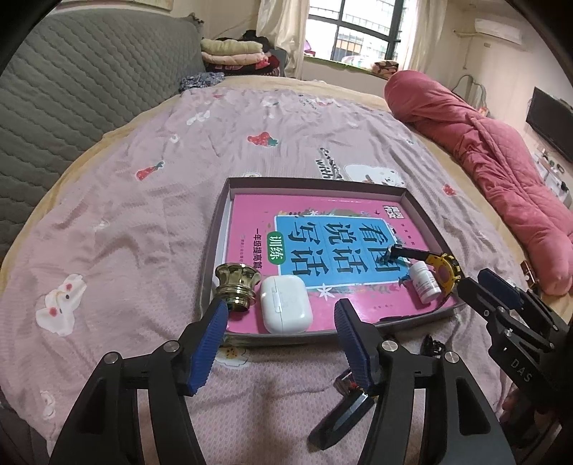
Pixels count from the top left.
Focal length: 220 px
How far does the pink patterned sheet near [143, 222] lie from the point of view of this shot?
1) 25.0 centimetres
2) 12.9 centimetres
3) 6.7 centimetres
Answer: 1
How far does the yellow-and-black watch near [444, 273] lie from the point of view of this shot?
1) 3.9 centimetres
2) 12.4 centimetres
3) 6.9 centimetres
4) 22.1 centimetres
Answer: 4
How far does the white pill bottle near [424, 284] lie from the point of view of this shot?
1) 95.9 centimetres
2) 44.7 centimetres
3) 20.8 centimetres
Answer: 3
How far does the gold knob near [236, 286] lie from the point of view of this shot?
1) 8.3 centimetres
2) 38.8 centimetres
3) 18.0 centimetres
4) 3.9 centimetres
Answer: 3
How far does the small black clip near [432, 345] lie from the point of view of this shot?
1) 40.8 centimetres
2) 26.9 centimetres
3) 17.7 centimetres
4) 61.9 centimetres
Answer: 3
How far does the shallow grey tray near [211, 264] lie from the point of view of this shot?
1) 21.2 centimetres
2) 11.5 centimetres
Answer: 1
